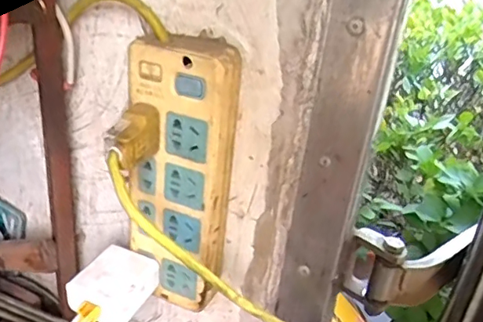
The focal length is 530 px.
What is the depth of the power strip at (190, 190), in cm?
42.5
